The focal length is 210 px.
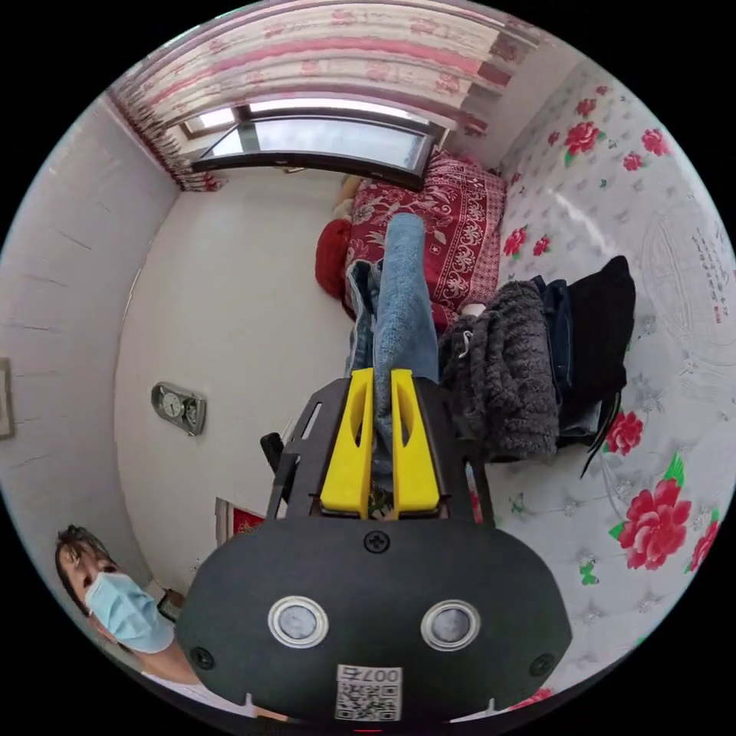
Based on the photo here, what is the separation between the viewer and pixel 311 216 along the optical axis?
136.9cm

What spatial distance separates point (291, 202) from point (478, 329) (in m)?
1.832

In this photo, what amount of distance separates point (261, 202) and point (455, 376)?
6.561 ft

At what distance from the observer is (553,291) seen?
32.1 centimetres

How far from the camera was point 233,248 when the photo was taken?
1308 mm

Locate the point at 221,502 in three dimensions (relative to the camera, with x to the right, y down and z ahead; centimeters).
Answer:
(-108.1, 92.5, 117.9)

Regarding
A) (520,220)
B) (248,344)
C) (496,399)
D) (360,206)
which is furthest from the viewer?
(248,344)

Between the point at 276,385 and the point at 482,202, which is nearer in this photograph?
the point at 482,202

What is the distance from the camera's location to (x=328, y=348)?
56.45 inches

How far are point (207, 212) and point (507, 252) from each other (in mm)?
2337

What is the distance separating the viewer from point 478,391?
33.5 centimetres

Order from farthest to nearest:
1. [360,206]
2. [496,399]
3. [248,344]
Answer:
1. [248,344]
2. [360,206]
3. [496,399]

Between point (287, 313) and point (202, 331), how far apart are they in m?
0.667

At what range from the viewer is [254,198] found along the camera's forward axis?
4.259 ft

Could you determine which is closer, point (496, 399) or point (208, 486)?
point (496, 399)

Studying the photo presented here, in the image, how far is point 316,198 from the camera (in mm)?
1354

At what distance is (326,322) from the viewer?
142.7 centimetres

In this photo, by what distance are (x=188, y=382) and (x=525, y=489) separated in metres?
1.916

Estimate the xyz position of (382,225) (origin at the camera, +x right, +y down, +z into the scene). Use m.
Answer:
(0.064, -0.722, 0.890)

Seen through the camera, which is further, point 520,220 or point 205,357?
point 205,357

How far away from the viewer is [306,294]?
4.606ft

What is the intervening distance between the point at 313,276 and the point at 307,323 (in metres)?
0.347

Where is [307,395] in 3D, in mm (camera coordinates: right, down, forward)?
(-420, 134, 1401)
